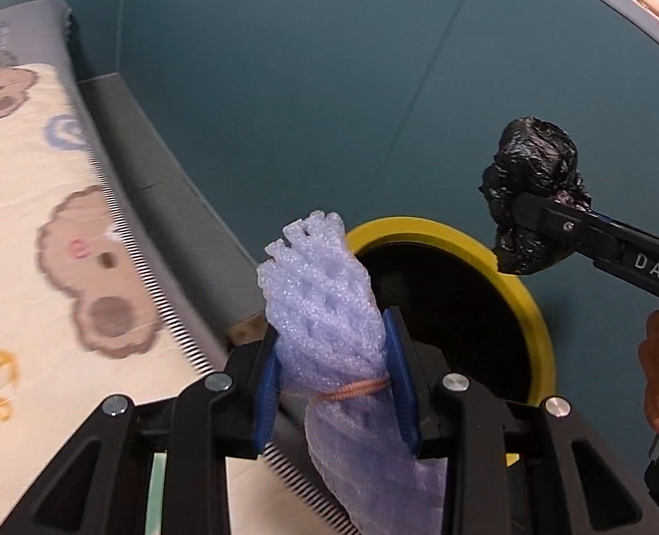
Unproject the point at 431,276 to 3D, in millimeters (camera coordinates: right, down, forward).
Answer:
(123, 12, 411)

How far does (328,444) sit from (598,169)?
388mm

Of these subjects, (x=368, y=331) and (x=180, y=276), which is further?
(x=180, y=276)

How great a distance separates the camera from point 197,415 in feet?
0.218

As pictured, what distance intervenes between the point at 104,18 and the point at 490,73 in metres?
1.628

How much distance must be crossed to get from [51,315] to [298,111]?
0.513 metres

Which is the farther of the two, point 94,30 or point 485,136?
point 94,30

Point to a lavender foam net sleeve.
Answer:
[330,314]

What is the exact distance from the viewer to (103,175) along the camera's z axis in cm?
33.3

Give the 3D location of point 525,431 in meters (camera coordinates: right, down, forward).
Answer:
(0.045, 0.040, 0.065)

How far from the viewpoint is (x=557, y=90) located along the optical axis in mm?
282

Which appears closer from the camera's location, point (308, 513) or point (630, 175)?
point (308, 513)

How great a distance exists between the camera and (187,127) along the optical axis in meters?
0.919

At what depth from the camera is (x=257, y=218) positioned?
2.712 feet

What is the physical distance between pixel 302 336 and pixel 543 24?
1.306 feet

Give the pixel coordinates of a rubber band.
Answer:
[355,390]

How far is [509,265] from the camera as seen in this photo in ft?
0.617

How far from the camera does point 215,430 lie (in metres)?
0.066

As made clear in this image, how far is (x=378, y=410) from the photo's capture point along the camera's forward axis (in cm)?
8.7
